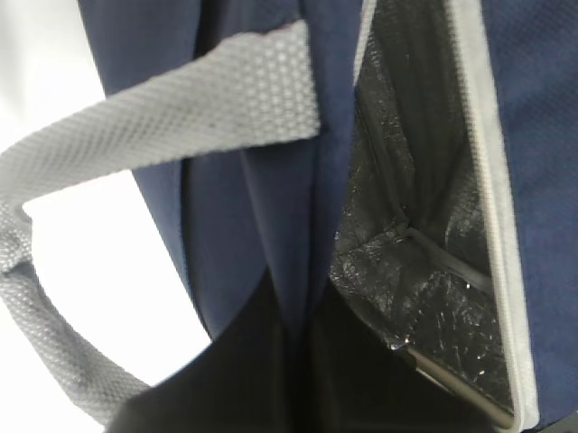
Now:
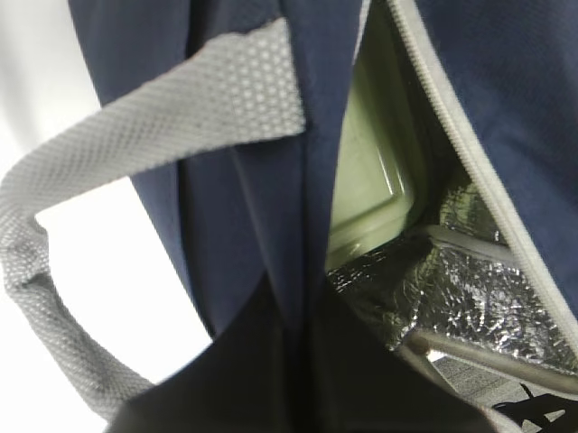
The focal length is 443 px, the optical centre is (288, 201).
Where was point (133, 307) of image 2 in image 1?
[111, 279]
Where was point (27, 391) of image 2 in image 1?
out of view
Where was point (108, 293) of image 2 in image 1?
[87, 263]
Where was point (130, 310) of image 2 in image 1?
[108, 282]
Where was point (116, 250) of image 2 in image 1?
[98, 219]
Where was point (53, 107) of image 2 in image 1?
[46, 66]
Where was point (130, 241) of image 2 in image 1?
[114, 212]
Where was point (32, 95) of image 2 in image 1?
[25, 50]
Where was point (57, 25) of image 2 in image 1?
out of view
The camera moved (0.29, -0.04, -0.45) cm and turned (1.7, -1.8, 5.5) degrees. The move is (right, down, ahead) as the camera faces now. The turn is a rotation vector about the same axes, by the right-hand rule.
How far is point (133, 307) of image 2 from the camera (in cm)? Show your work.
In image 1: (111, 279)
Lens distortion: small
Without the rotation = (111, 279) rotated by (-1.7, 1.8, -5.5) degrees = (135, 308)
Shift in x = 135 − 133 = 2 px, too small to triangulate
Depth by eye ≈ 30.2 cm
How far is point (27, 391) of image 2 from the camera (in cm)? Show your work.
In image 1: out of view, so can't triangulate
Depth by eye ≈ 29.3 cm
